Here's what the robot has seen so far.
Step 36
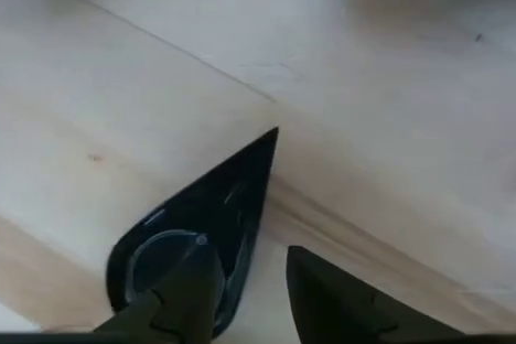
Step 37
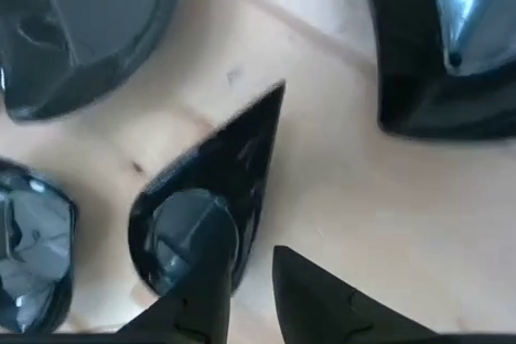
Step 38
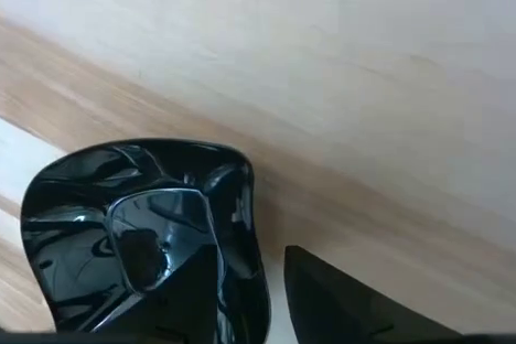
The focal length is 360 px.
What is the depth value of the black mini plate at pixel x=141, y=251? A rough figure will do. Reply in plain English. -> 112mm or so.
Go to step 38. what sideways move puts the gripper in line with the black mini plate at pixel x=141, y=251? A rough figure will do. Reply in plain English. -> Around 34mm to the left.
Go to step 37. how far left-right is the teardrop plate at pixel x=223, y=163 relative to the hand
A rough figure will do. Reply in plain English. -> 9mm to the left.
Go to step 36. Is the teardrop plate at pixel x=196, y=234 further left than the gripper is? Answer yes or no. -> yes
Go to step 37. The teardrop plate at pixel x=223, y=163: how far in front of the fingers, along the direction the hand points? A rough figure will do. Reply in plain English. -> Approx. 20mm.
